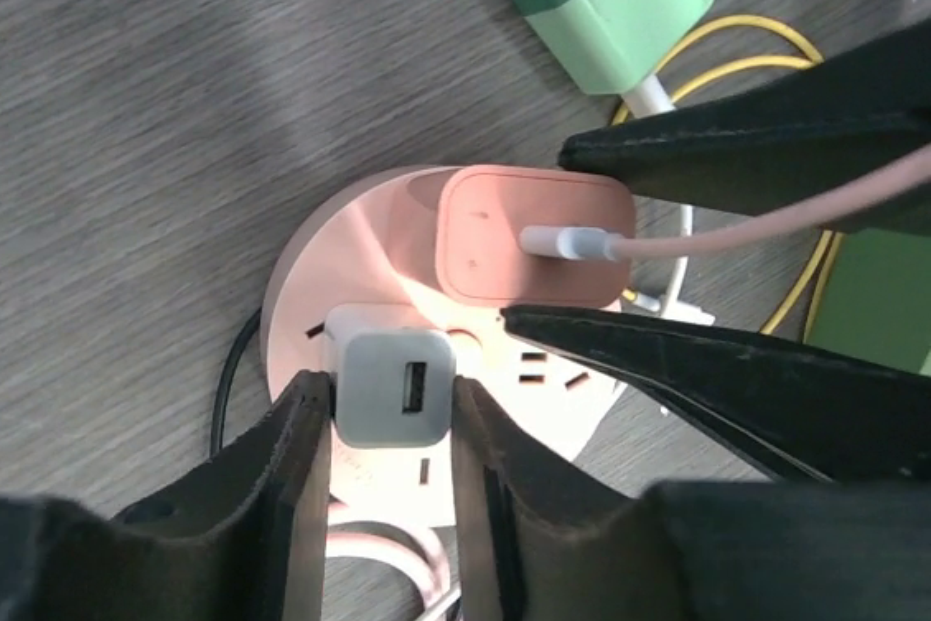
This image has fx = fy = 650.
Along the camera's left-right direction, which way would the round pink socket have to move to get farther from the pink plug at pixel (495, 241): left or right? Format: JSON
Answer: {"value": "left"}
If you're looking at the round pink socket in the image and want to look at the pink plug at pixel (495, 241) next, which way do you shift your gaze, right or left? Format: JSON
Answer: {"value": "right"}
